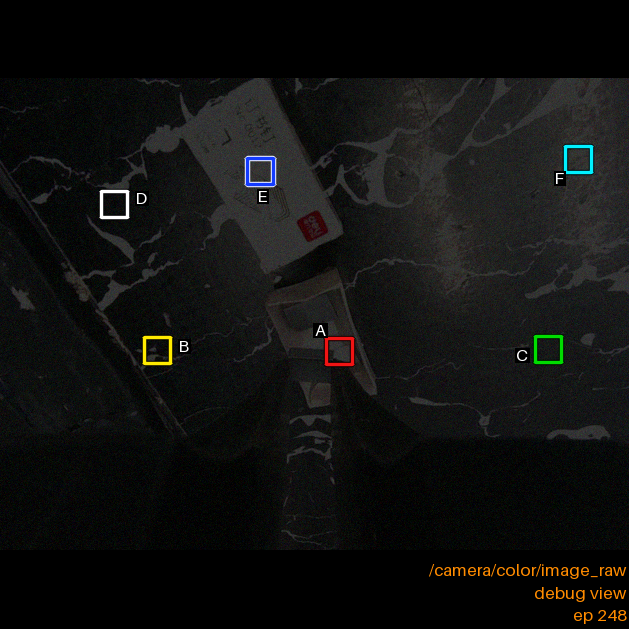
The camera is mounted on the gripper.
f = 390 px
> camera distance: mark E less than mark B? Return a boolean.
True
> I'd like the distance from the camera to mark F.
130 mm
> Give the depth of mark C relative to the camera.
165 mm
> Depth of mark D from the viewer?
148 mm
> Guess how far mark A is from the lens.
164 mm
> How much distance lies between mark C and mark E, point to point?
139 mm
